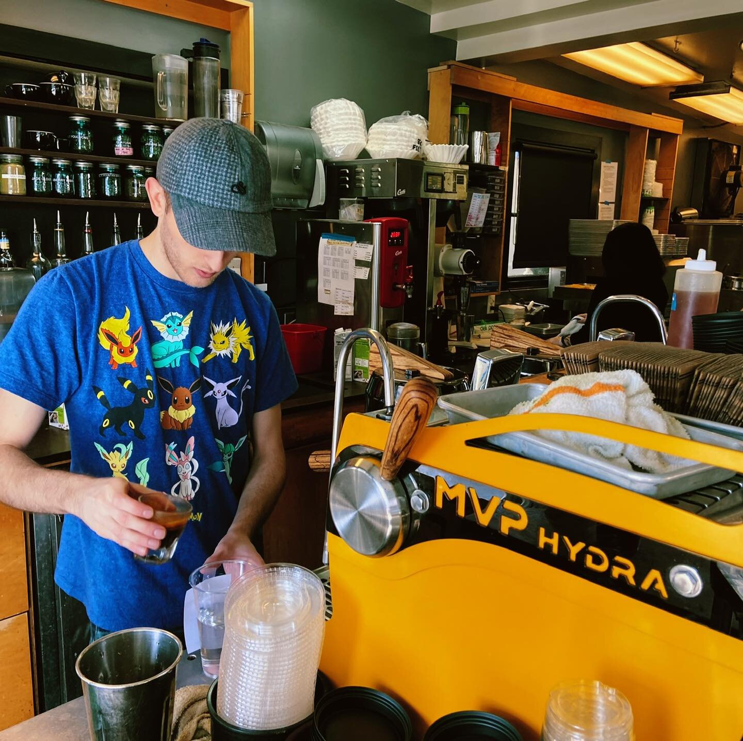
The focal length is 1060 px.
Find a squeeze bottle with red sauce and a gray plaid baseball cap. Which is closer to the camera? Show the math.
Squeeze bottle with red sauce: at (692, 297), depth ≈ 216.0 cm
Gray plaid baseball cap: at (219, 187), depth ≈ 177.3 cm
Compare the depths: 177.3 < 216.0
Closer: gray plaid baseball cap
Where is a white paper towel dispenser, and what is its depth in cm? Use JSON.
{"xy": [293, 164], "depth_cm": 377.4}
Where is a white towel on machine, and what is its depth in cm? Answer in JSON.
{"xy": [610, 407], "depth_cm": 128.8}
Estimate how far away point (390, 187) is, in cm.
370.2
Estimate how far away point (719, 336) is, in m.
1.804
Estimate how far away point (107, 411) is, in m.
1.865
